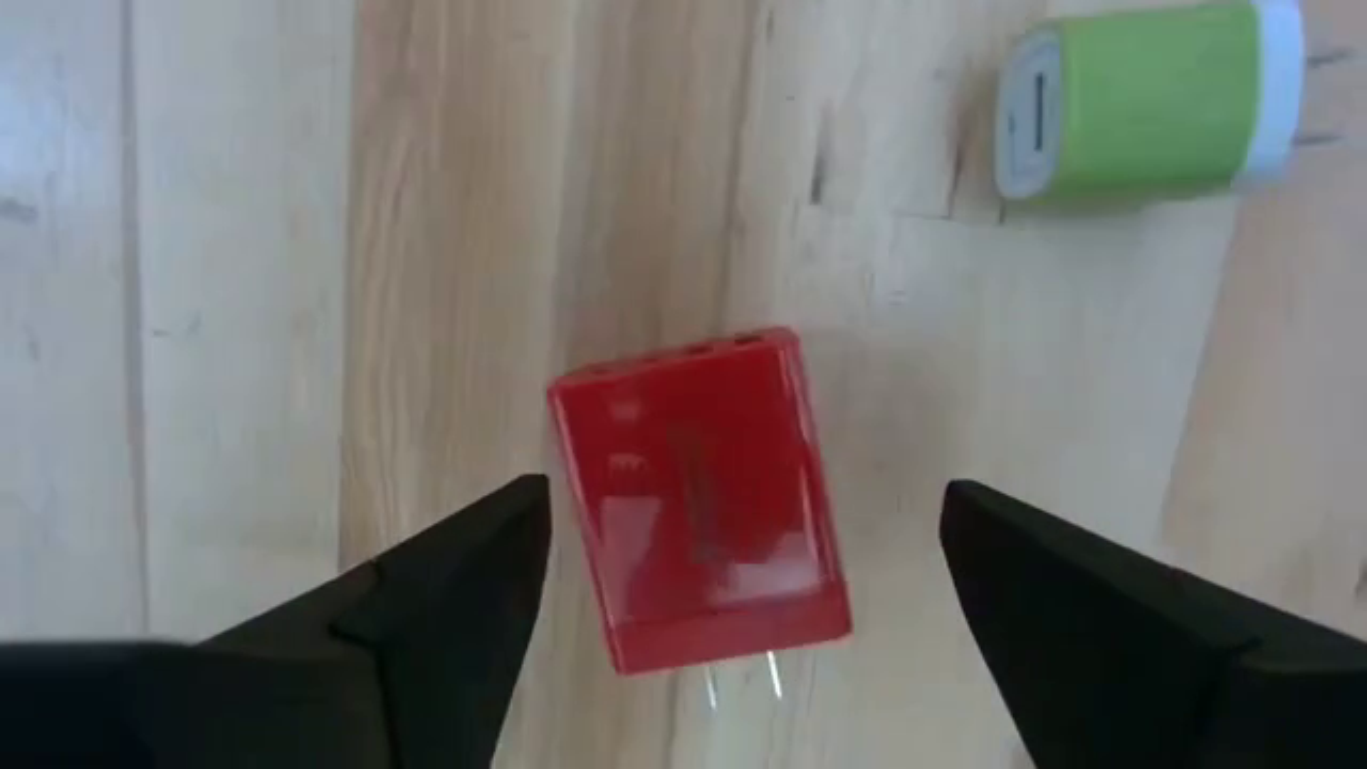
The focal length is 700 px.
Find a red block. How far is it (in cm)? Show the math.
Position in the image: (690, 451)
Opposite edges: (582, 528), (822, 480)
Size in the image = √((822 - 582)² + (528 - 480)²) = 245 px
Real size ≈ 3.9 cm
Distance from the camera = focal length · real size / size in the image = 700 · 3.9 / 245 = 11.1 cm
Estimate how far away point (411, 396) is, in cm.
14.4
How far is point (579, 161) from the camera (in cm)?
13.5
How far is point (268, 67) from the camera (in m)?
0.135
